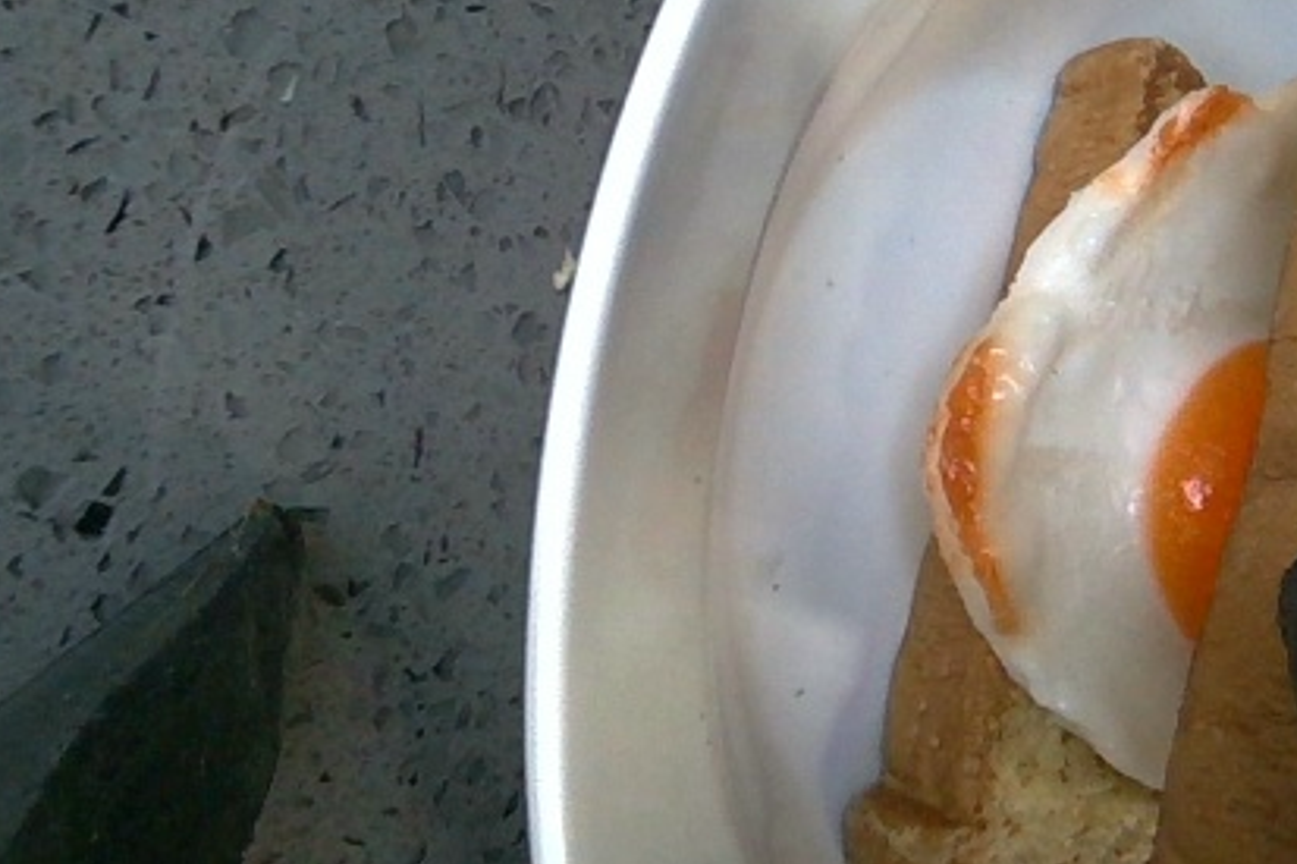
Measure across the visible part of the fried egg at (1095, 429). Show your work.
Actual span ~ 6.9 cm
Endpoints: (1024, 687), (1187, 97)
Apparent span = sqrt((1187 - 1024)**2 + (687 - 97)**2) = 612 px
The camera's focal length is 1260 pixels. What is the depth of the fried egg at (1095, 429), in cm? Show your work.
Distance = focal length * actual span / apparent span = 1260 * 6.9 / 612 = 14.2 cm
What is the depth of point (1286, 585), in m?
0.104
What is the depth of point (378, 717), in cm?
10.7
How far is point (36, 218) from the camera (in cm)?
8.7
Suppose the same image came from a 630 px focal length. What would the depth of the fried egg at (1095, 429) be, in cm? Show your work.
Distance = focal length * actual span / apparent span = 630 * 6.9 / 612 = 7.1 cm
